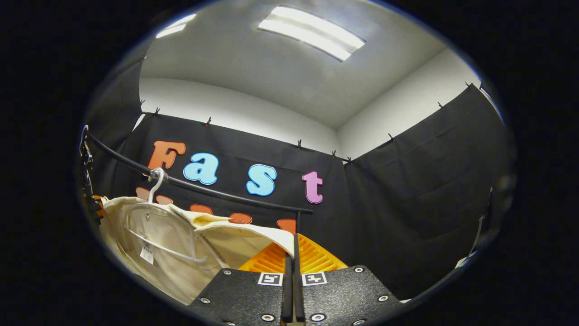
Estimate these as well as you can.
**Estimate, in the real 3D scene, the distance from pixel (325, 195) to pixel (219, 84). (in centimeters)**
They're about 229.8 centimeters apart.

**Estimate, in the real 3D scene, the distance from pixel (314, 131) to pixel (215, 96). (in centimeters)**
They're about 172.3 centimeters apart.

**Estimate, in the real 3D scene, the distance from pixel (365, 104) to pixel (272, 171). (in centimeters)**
They're about 200.0 centimeters apart.

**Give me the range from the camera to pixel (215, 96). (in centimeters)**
Depth: 164.9 centimeters.

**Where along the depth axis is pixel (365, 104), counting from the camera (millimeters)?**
The depth is 1924 millimeters.

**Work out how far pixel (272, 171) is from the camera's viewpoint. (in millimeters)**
Approximately 1027 millimeters.

